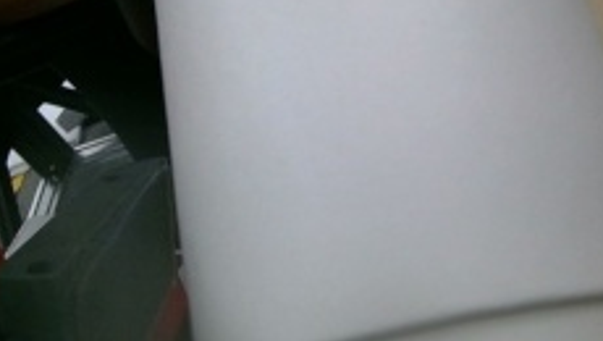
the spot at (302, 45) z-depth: 7 cm.
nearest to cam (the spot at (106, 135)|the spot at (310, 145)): The spot at (310, 145).
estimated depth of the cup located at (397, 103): 7 cm.
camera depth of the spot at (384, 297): 6 cm.
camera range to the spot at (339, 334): 6 cm.
